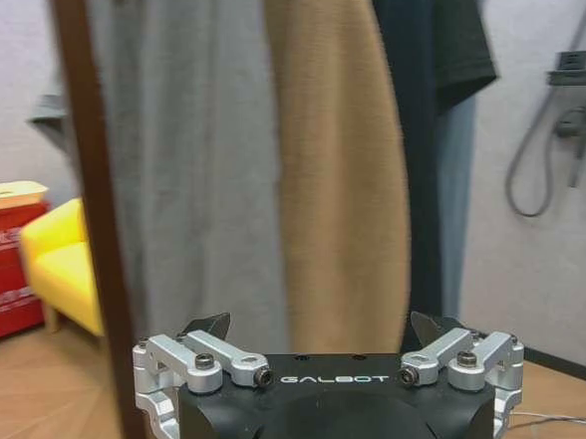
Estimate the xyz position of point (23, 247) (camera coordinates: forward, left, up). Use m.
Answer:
(1.463, 1.109, -0.115)

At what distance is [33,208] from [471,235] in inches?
71.68

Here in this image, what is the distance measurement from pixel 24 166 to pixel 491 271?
2063 millimetres

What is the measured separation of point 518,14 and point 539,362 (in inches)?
50.73

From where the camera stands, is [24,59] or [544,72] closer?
[544,72]

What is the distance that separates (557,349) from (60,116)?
5.693ft

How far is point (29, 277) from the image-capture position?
5.001ft

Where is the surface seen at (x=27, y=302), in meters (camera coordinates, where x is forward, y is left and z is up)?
(1.589, 1.187, -0.370)

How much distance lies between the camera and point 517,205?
131.6cm

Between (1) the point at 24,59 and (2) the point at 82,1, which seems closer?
(2) the point at 82,1

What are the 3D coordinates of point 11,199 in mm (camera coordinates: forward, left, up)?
(1446, 1144, 81)

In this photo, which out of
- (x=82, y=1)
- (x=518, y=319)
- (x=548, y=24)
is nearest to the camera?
(x=82, y=1)

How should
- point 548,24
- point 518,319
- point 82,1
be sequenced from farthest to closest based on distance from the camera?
1. point 518,319
2. point 548,24
3. point 82,1

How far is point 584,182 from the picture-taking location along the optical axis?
119.8 cm

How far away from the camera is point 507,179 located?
131.3 cm

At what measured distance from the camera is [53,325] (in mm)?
1628

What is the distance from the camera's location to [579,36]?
1.11 m

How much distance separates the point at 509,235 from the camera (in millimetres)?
1355

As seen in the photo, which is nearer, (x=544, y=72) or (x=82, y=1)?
(x=82, y=1)

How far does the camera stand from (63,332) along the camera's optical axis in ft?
5.48

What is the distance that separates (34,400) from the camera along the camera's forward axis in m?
1.31

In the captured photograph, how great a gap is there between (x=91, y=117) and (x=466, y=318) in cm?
153.3

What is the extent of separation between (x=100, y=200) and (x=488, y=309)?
1.47 metres
